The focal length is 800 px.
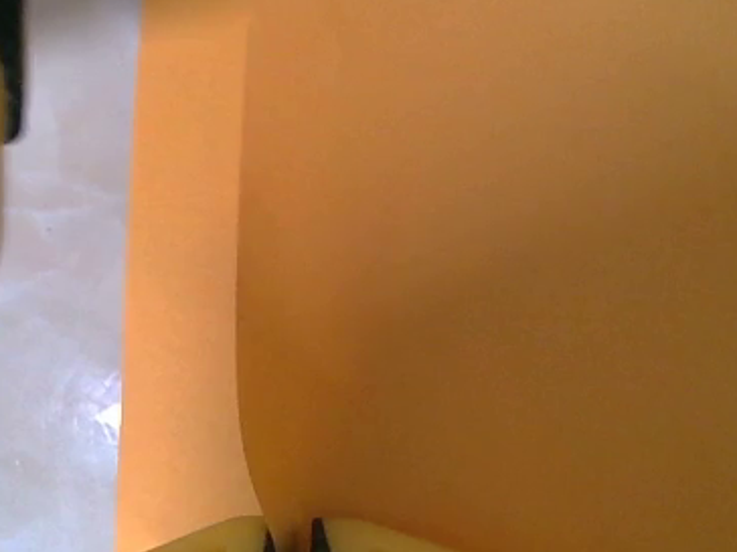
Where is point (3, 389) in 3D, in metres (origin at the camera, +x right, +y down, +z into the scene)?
(-0.050, 0.015, 0.105)

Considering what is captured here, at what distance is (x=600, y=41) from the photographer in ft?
0.24

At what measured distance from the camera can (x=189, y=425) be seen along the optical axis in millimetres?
96

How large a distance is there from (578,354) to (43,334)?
0.07 meters

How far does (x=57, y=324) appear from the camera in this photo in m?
0.10

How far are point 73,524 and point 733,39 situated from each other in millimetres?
96

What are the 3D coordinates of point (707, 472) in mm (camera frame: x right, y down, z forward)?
(32, 19, 79)

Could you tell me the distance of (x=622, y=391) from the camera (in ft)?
0.26

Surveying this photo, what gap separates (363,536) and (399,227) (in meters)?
0.03

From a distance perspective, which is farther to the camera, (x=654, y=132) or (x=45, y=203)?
(x=45, y=203)

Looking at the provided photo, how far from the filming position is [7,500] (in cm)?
10.8

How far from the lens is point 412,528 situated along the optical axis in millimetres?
90

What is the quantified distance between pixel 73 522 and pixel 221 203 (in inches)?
1.99

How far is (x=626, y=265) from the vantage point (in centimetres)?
7.7

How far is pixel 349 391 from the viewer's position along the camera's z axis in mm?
88

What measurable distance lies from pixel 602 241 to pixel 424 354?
2.1cm

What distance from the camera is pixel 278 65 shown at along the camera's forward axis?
0.08m

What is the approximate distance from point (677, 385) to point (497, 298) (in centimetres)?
1.8

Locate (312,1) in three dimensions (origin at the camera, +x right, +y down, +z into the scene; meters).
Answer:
(-0.006, -0.028, 0.081)

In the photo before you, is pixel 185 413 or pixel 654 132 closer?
pixel 654 132
